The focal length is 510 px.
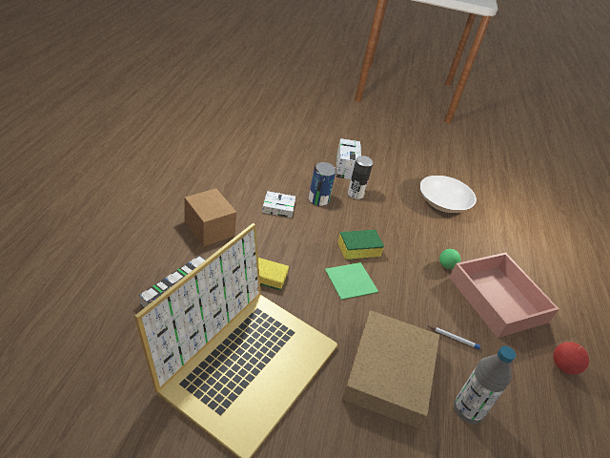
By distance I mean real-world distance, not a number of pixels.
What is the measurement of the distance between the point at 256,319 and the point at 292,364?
14.1 centimetres

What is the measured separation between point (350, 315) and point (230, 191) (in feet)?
1.833

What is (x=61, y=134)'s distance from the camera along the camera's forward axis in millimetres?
1654

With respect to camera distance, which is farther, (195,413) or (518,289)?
(518,289)

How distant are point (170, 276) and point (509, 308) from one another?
87.9cm

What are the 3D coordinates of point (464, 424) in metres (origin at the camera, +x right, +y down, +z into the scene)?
(0.336, 0.411, 1.085)

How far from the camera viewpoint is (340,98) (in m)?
2.136

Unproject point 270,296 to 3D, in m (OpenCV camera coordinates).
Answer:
(-0.087, 0.167, 1.269)

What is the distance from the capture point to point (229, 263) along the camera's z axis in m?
1.092

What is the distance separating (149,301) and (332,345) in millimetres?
429

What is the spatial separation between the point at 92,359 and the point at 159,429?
0.721 ft

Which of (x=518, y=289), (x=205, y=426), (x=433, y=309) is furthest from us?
(x=518, y=289)

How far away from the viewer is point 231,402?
1.027 meters

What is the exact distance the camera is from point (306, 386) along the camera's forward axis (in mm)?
1087

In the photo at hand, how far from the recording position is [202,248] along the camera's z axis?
53.47 inches

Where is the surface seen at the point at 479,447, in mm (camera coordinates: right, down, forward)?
(357, 445, 1051)

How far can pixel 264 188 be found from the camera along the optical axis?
62.85 inches

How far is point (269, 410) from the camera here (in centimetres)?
102.7

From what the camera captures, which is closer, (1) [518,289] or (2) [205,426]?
(2) [205,426]

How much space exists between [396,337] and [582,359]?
434 mm

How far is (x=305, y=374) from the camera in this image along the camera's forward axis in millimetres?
1103

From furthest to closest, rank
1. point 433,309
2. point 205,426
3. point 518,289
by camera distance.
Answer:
1. point 518,289
2. point 433,309
3. point 205,426
